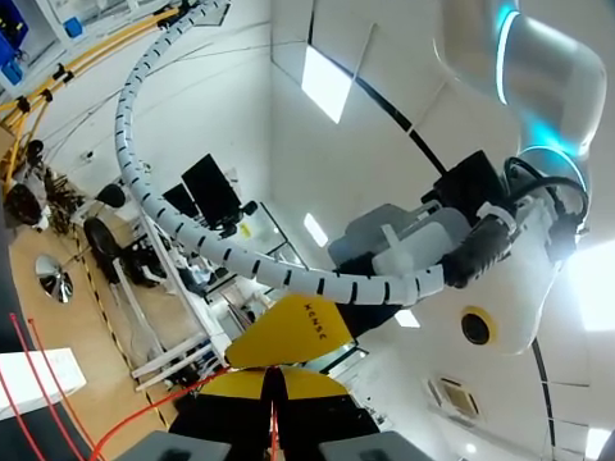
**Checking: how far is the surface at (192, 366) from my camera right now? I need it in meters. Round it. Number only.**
2.46

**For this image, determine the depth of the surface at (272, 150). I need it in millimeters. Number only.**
4566

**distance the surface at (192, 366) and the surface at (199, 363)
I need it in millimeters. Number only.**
207

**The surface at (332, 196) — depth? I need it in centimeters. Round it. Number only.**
364

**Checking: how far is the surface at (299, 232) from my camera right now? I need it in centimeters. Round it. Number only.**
599

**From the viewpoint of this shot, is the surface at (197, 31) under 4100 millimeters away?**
yep

